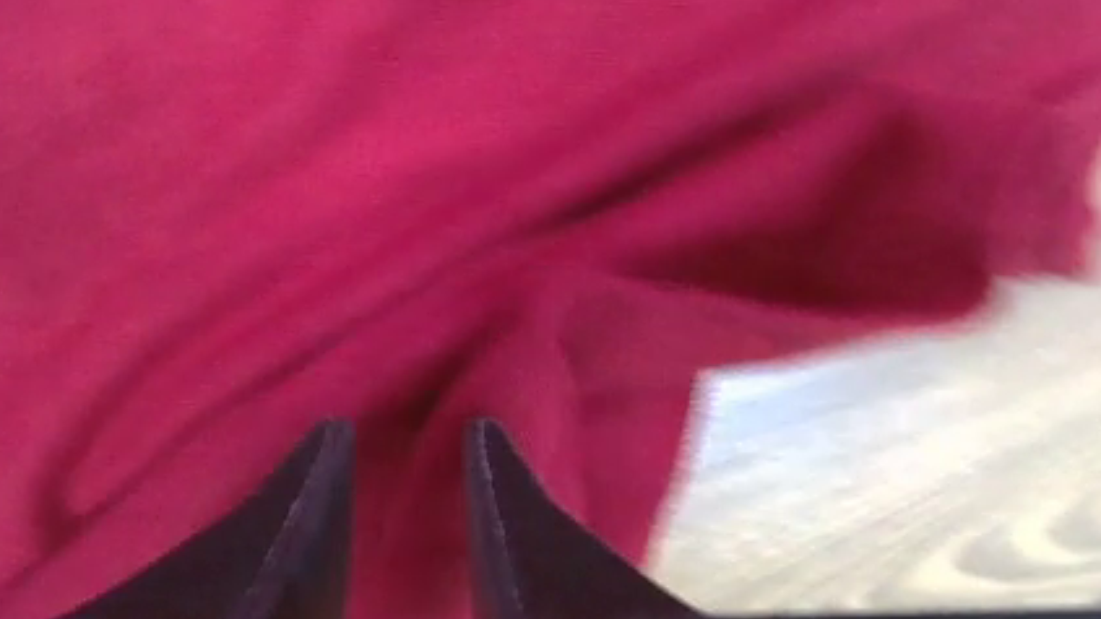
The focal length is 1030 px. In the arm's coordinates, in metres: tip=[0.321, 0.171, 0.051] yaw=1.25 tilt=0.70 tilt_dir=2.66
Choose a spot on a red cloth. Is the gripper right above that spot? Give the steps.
Red cloth: at (136, 79)
Spot straight below the gripper: (388, 392)
Error right in the picture ≈ -0.040 m
Error up in the picture ≈ 0.054 m
Picture right, in the arm's axes = (cos(yaw), sin(yaw)) = (cos(1.25), sin(1.25)) = (0.315, 0.949)
Picture up, in the arm's axes = (-sin(yaw), cos(yaw)) = (-0.949, 0.315)
Move = error right · picture right + error up · picture up = -0.040 · (0.315, 0.949) + 0.054 · (-0.949, 0.315) = (-0.064, -0.021) m
Target = tip + move = (0.321, 0.171) + (-0.064, -0.021) = (0.257, 0.150) m
Distance to move = √((-0.064)² + (-0.021)²) = 0.067 m
Lined up (within 0.02 m)? 0.067 ≥ 0.02, so no
